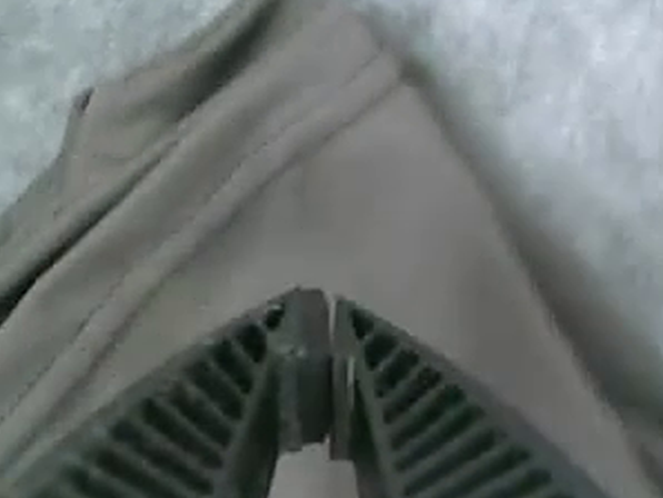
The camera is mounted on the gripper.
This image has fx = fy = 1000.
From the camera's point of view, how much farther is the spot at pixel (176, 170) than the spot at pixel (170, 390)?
about 3.4 inches
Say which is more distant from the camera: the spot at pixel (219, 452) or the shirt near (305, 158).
the shirt near (305, 158)
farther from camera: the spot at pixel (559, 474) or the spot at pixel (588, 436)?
the spot at pixel (588, 436)
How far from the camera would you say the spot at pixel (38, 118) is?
about 8.2 inches
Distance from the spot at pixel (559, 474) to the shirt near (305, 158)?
about 4.5 inches
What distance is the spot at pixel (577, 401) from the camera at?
about 8.2 inches
